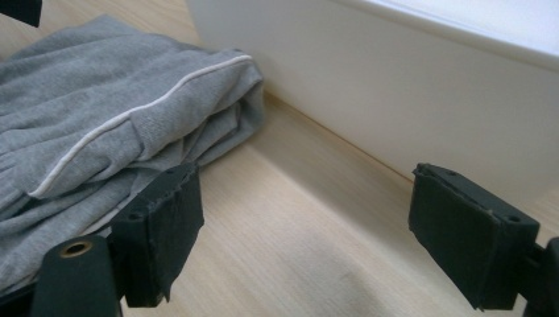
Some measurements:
Given the spot at pixel (x=268, y=263) and the tub wall near (x=408, y=93), return the one farther from the camera.
=> Between the spot at pixel (x=268, y=263) and the tub wall near (x=408, y=93), the object deeper in the scene is the spot at pixel (x=268, y=263).
How far is it from the tub wall near (x=408, y=93) over to the spot at pixel (x=179, y=227)? Give it in centimetres.
=> Taking depth into account, the tub wall near (x=408, y=93) and the spot at pixel (x=179, y=227) are 10.0 centimetres apart.
The folded cloth near (x=99, y=132) is how far from the camera? Give it in centimetres.
=> The folded cloth near (x=99, y=132) lies at roughly 13.1 centimetres from the camera.
Which of the two, the spot at pixel (x=168, y=178) or the spot at pixel (x=328, y=31), is further from the camera?
=> Of the spot at pixel (x=168, y=178) and the spot at pixel (x=328, y=31), the one farther from the camera is the spot at pixel (x=328, y=31).
Say how far the spot at pixel (x=160, y=283) is from the folded cloth near (x=99, y=132). Give it in centimetres.
=> The folded cloth near (x=99, y=132) lies at a distance from the spot at pixel (x=160, y=283) of about 9.2 centimetres.
Quick one: depth of the spot at pixel (x=160, y=283)? Give it in centimetres.
=> The spot at pixel (x=160, y=283) has a depth from the camera of 6.9 centimetres.
Length of the straight line joining the spot at pixel (x=268, y=263) and the spot at pixel (x=328, y=31)? Give it in centimetres.
=> The real-world distance between the spot at pixel (x=268, y=263) and the spot at pixel (x=328, y=31) is approximately 11.2 centimetres.
